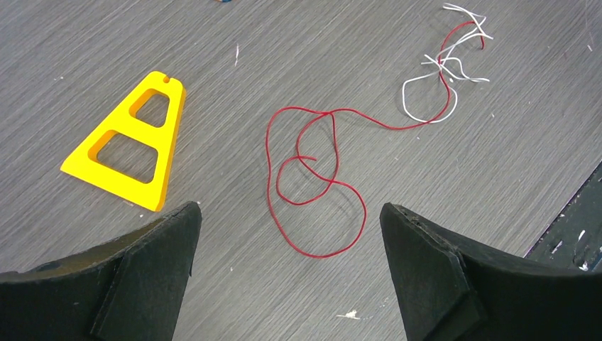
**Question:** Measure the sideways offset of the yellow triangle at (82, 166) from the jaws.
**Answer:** left: 199 mm

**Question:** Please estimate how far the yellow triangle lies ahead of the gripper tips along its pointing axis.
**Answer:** 103 mm

